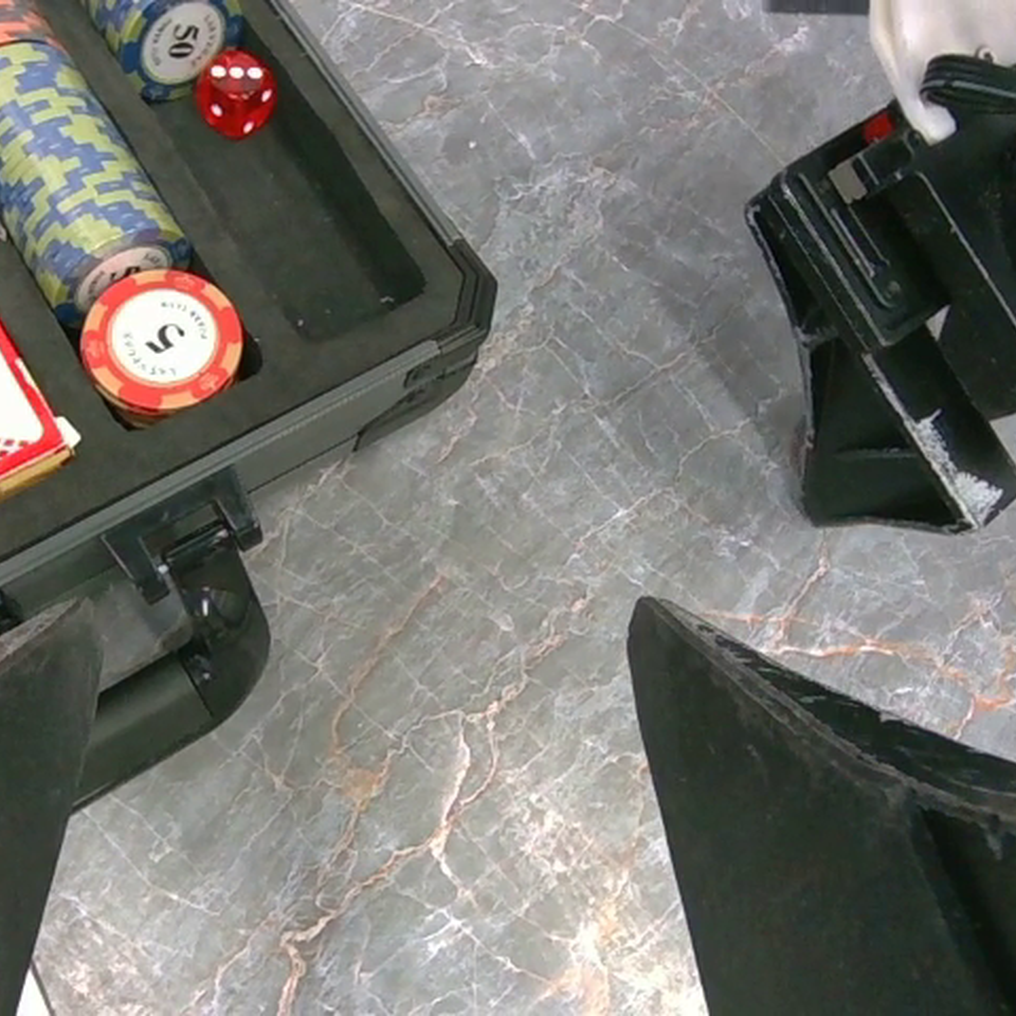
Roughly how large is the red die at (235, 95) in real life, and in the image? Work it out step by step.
Actual size ≈ 2.3 cm
Edges: (209, 122), (264, 66)
Size in pixels = √((264 - 209)² + (122 - 66)²) = 78 px
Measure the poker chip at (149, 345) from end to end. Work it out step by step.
Actual size ≈ 4.1 cm
Edges: (87, 372), (235, 310)
Size in pixels = √((235 - 87)² + (372 - 310)²) = 160 px
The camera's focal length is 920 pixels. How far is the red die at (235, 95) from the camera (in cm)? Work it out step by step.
Distance from the camera = focal length × actual size / size in pixels = 920 × 2.3 / 78 = 27.1 cm
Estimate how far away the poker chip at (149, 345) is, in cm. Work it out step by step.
Distance from the camera = focal length × actual size / size in pixels = 920 × 4.1 / 160 = 23.6 cm
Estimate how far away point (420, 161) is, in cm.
32.9
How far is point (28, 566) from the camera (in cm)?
21.2
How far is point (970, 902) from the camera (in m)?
0.066
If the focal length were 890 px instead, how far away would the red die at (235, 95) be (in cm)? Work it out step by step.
Distance from the camera = focal length × actual size / size in pixels = 890 × 2.3 / 78 = 26.2 cm
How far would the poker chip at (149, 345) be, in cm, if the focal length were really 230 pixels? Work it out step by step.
Distance from the camera = focal length × actual size / size in pixels = 230 × 4.1 / 160 = 5.9 cm
